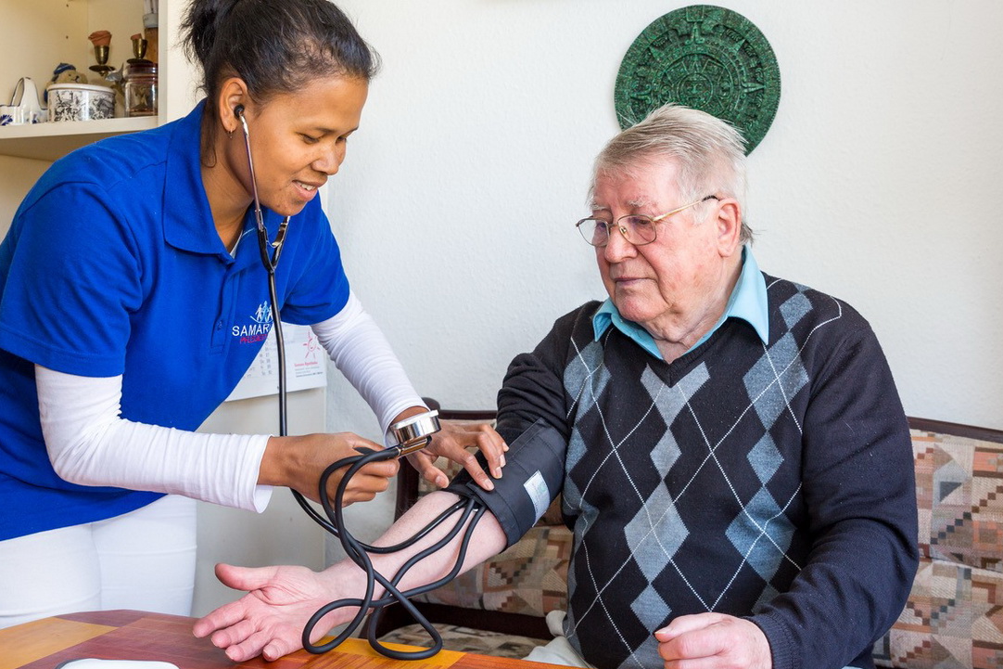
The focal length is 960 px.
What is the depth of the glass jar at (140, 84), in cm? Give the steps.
Edges: (140, 58), (140, 115)
Real size: about 12.2 cm
Size in the image = 115 - 58 = 57 px
Depth = focal length * real size / size in the image = 960 * 12.2 / 57 = 205.5 cm
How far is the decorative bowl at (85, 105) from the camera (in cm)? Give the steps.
Edges: (46, 104), (116, 102)
Real size: about 14.9 cm
Size in the image = sqrt((116 - 46)^2 + (104 - 102)^2) = 70 px
Depth = focal length * real size / size in the image = 960 * 14.9 / 70 = 204.3 cm
